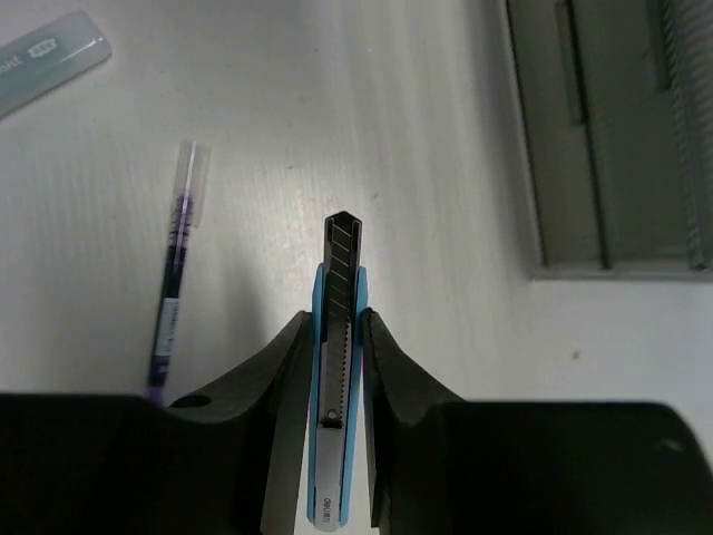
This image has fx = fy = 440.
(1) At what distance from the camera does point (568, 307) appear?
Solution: Approximately 31.2 cm
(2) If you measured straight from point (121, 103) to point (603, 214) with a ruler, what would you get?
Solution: Approximately 26.8 cm
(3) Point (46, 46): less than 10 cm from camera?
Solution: No
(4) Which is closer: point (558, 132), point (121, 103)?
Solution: Point (121, 103)
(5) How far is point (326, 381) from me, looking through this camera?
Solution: Approximately 13.7 cm
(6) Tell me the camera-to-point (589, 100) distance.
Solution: Approximately 24.2 cm
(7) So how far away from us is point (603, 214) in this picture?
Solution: Approximately 24.5 cm
